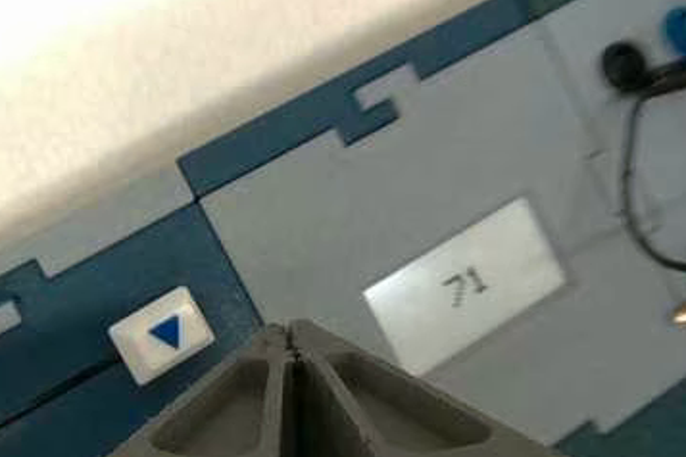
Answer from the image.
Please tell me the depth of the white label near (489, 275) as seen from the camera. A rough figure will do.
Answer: approximately 8 in
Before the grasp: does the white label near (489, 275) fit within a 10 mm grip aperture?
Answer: no
